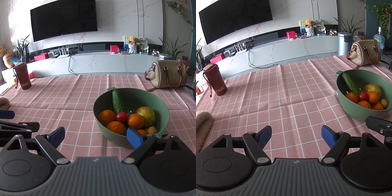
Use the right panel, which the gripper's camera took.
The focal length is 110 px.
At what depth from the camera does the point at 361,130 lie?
252mm

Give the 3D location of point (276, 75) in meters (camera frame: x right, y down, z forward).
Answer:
(-0.084, -0.109, 0.531)

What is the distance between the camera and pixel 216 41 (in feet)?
4.687

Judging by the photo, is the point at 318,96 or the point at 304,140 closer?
the point at 304,140

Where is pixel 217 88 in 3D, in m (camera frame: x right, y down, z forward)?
(-0.374, -0.051, 0.455)

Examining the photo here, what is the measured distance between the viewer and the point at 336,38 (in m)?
1.625

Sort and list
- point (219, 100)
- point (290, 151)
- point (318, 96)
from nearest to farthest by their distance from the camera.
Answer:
point (290, 151) → point (318, 96) → point (219, 100)

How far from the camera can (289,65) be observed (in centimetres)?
60.2

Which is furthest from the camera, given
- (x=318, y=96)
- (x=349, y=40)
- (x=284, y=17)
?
(x=284, y=17)

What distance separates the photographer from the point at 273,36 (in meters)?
1.701

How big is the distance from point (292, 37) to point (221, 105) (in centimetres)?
159.0

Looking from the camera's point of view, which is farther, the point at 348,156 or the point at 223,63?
the point at 223,63

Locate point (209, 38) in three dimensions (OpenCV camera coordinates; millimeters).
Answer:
(-1411, -989, 1272)

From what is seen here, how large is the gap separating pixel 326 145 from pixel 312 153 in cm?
4.1

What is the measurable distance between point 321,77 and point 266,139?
399 millimetres

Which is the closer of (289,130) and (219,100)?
(289,130)

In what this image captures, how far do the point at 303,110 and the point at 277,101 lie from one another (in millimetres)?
97

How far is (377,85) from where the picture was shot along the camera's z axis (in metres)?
0.285

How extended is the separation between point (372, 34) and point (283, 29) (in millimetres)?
2028

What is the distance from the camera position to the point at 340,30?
1714 millimetres

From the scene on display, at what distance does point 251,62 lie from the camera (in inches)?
63.57

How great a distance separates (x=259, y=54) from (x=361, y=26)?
7.069ft

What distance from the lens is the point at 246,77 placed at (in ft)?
1.904
